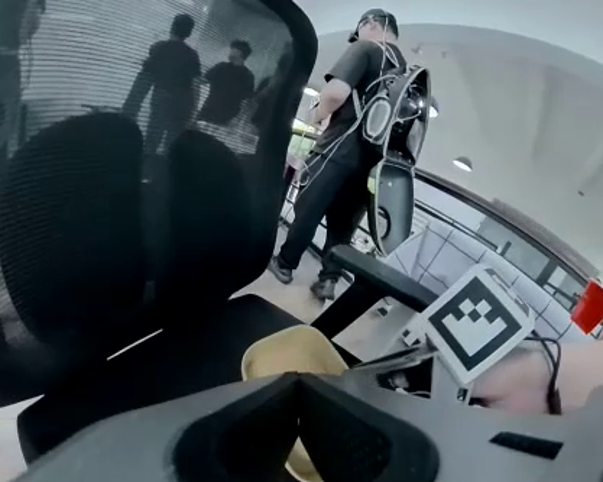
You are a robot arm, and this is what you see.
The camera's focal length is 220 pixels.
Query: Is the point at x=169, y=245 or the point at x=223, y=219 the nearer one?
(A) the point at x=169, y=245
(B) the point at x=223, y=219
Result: (A) the point at x=169, y=245
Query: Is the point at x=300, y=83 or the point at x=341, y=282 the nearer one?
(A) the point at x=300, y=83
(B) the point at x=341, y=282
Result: (A) the point at x=300, y=83
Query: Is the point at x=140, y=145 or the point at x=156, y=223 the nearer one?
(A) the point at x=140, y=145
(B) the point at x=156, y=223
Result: (A) the point at x=140, y=145
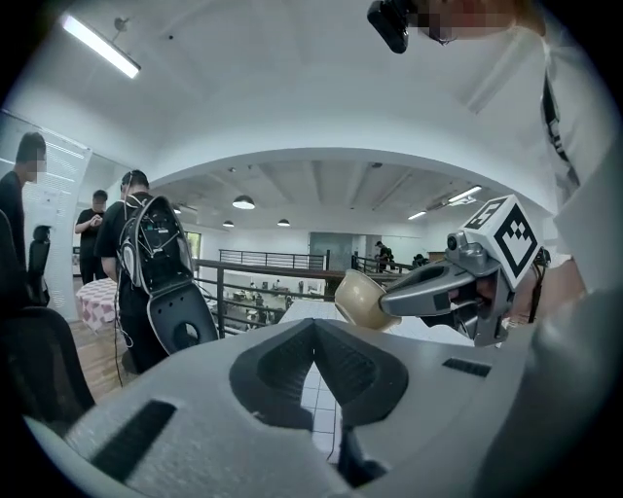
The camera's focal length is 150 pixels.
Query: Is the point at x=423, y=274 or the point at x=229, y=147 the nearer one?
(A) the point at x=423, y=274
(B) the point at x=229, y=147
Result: (A) the point at x=423, y=274
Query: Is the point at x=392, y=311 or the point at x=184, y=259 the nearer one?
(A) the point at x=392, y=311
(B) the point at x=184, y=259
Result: (A) the point at x=392, y=311
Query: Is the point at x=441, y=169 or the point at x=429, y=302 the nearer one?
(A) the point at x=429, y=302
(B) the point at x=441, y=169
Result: (A) the point at x=429, y=302
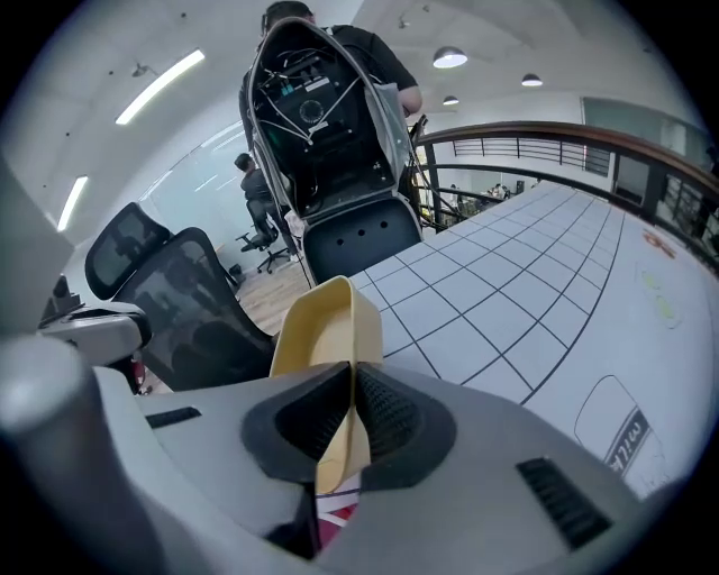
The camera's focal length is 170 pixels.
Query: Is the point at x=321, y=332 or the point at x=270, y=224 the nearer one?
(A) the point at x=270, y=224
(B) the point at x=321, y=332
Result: (B) the point at x=321, y=332
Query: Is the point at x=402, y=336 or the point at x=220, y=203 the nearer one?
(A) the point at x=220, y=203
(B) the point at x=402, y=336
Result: (B) the point at x=402, y=336
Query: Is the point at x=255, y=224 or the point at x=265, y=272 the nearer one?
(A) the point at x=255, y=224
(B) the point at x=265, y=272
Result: (A) the point at x=255, y=224
